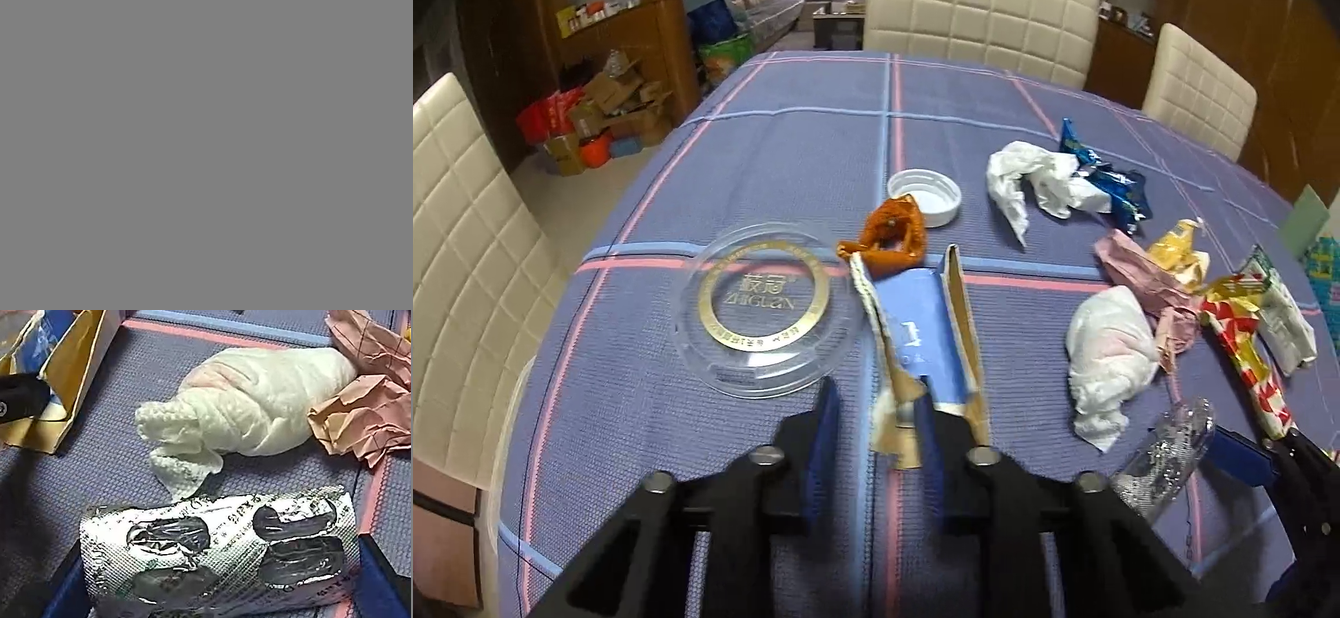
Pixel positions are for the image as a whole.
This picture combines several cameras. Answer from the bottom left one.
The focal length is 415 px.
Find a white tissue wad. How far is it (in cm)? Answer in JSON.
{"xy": [257, 408], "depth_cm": 13.0}
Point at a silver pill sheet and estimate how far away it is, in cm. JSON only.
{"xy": [220, 559], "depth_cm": 10.1}
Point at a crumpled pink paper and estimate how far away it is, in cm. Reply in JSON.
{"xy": [378, 394], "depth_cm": 13.8}
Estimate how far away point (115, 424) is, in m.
0.16
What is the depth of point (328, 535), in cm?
10.3
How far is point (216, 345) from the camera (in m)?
0.19
